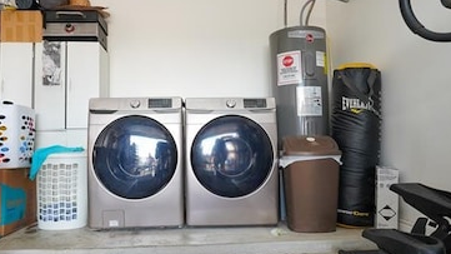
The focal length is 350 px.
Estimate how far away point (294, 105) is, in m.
2.911
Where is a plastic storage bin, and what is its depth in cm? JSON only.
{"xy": [311, 182], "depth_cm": 241.0}
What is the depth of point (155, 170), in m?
2.598
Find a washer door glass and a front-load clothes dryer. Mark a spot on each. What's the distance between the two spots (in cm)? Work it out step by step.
Washer door glass: at (135, 157), depth ~ 260.6 cm
Front-load clothes dryer: at (135, 163), depth ~ 260.3 cm
Gap in the image plane ~ 4.6 cm
Depth gap = 260.6 - 260.3 = 0.3 cm
Distance = sqrt(gap in the image plane**2 + depth gap**2) = sqrt(4.6**2 + 0.3**2) = 4.6 cm
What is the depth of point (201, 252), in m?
2.212
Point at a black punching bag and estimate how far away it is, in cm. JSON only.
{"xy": [356, 140], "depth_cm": 251.8}
